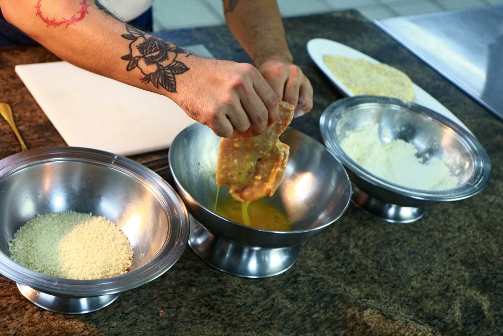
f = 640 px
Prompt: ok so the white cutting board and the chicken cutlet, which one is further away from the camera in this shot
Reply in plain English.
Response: Measured from the camera, the farther of the white cutting board and the chicken cutlet is the white cutting board.

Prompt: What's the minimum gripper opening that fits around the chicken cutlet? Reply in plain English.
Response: From the image, the width of the chicken cutlet is estimated at 3.7 in.

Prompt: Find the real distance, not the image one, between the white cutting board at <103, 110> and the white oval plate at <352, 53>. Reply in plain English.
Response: A string stretched from the white cutting board at <103, 110> to the white oval plate at <352, 53> would measure 20.6 in.

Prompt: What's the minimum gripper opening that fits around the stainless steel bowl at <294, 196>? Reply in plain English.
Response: From the image, the width of the stainless steel bowl at <294, 196> is estimated at 8.4 in.

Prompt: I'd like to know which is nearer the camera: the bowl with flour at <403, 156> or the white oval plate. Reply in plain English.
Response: For the bowl with flour at <403, 156> versus the white oval plate, closer to the camera is the bowl with flour.

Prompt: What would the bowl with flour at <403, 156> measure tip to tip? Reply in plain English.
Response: A ruler laid along the bowl with flour at <403, 156> would read about 10.4 in.

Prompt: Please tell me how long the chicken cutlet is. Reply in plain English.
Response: End to end, the chicken cutlet spans about 5.4 in.

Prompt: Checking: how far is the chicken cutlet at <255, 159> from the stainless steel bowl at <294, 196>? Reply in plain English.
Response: The chicken cutlet at <255, 159> and the stainless steel bowl at <294, 196> are 3.8 in apart.

